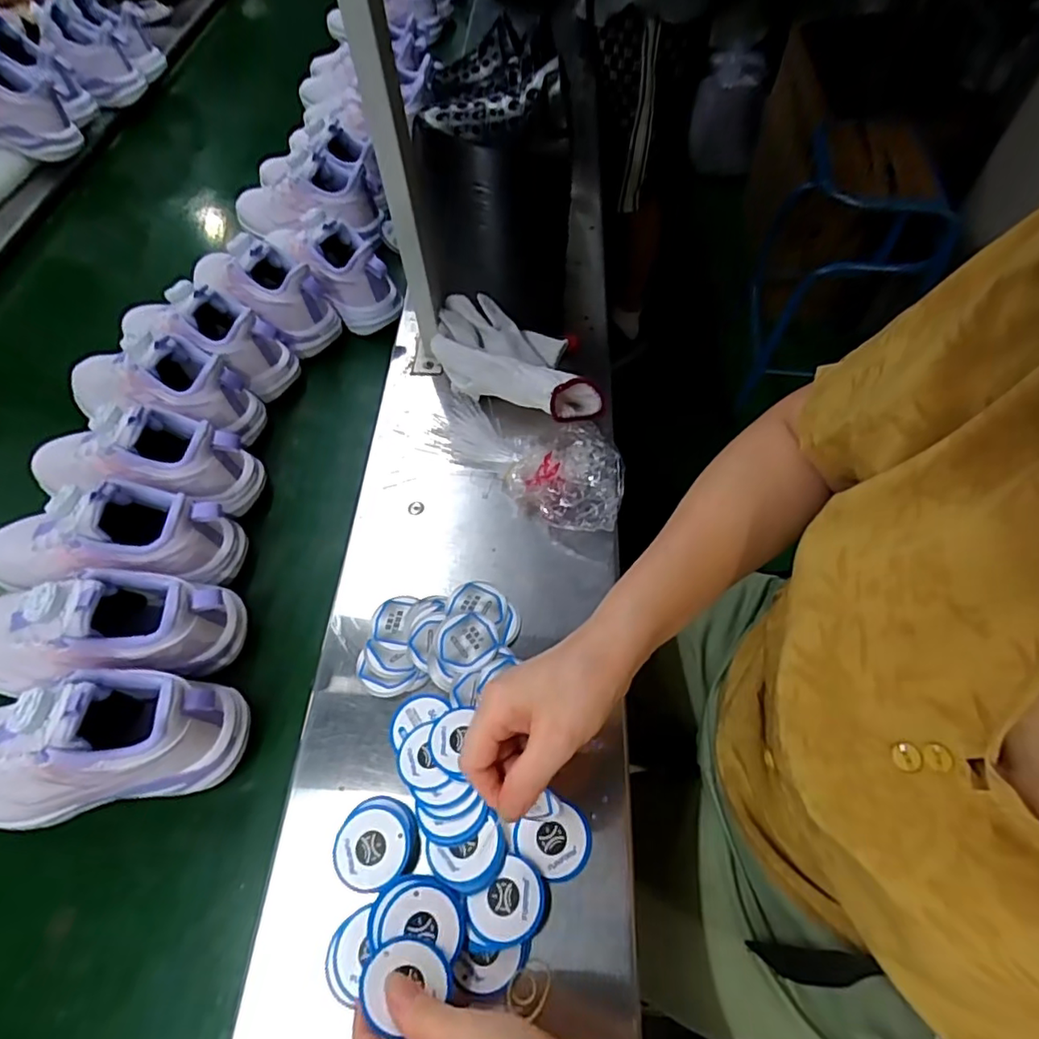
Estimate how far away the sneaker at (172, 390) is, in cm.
59.8
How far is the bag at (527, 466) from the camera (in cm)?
54.1
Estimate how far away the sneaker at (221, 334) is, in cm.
62.9
